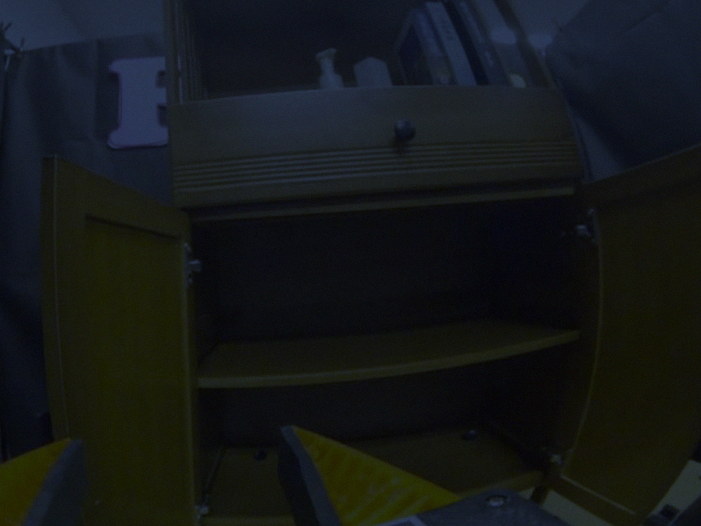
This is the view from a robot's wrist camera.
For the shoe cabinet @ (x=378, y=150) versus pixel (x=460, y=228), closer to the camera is the shoe cabinet @ (x=378, y=150).
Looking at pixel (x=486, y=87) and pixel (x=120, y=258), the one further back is pixel (x=486, y=87).
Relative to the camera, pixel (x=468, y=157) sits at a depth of 53.1 centimetres.
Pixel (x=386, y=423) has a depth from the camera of 88.0 centimetres.
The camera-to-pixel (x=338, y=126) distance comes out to 51.2 centimetres.
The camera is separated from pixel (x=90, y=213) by 24.8 centimetres.
